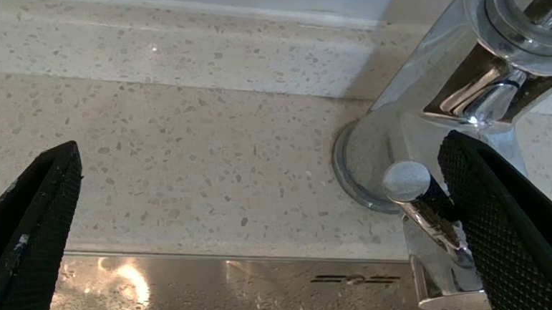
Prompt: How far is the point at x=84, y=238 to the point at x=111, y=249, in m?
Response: Approximately 0.012 metres.

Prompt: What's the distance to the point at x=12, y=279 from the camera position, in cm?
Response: Looks like 7.3 centimetres.

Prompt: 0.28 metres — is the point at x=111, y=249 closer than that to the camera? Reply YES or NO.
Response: YES

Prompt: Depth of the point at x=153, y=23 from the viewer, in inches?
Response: 8.5 inches.

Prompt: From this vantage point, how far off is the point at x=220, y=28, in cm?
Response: 22.2 centimetres.

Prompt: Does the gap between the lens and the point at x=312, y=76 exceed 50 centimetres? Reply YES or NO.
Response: NO

